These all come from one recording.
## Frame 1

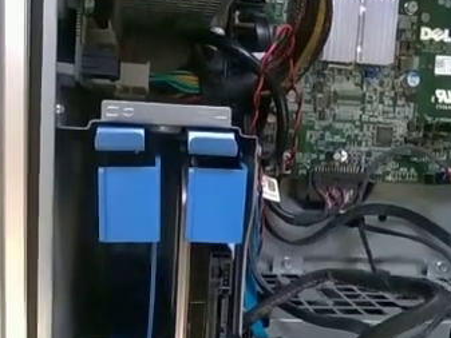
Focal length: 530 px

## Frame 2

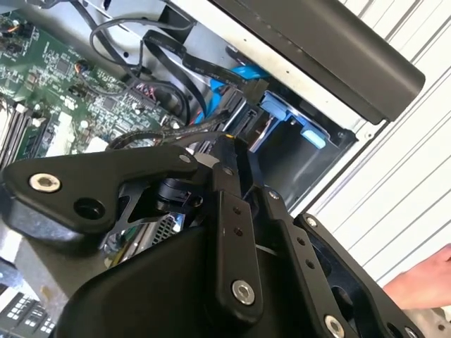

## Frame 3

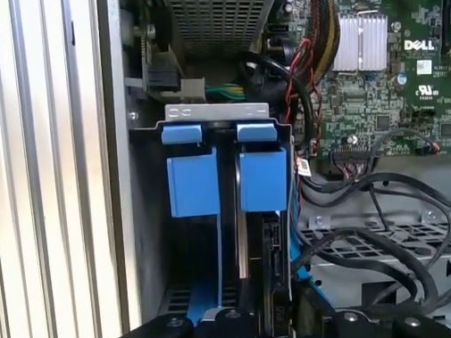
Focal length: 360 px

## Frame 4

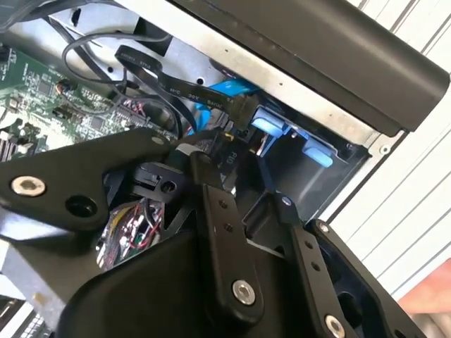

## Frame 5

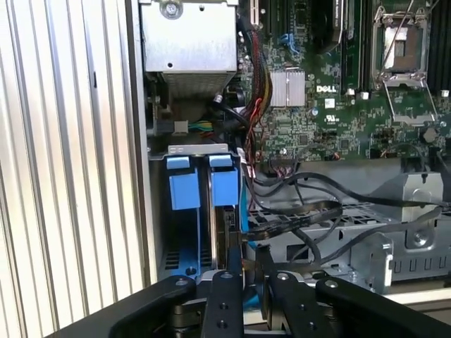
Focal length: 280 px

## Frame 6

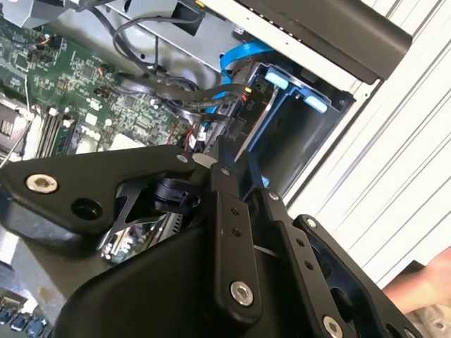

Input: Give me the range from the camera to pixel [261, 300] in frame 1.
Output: It's roughly 10.1 in from the lens.
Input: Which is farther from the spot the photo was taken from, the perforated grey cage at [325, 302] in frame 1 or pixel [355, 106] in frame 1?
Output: The farther one is pixel [355, 106] in frame 1.
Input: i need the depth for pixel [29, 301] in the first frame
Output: About 6.6 in.
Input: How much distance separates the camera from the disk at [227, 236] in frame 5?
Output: Roughly 8.8 in from the viewpoint.
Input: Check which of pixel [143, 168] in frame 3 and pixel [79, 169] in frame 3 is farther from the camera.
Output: Pixel [79, 169] in frame 3 is further.
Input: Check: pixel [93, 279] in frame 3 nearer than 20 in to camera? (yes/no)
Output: Yes.
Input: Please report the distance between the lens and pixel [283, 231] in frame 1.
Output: 13.5 in or so.
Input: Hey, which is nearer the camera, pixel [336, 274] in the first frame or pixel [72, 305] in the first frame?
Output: Pixel [72, 305] in the first frame is in front.
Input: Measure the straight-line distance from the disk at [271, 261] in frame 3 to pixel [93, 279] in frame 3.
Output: The distance is about 7.8 in.
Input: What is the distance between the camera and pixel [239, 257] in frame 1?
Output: It's about 7.6 in away.
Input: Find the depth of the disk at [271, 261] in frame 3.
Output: Roughly 6.4 in from the viewpoint.
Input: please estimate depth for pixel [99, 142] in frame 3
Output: 11.6 in.
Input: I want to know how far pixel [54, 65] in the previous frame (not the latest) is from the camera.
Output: Around 12.3 in.
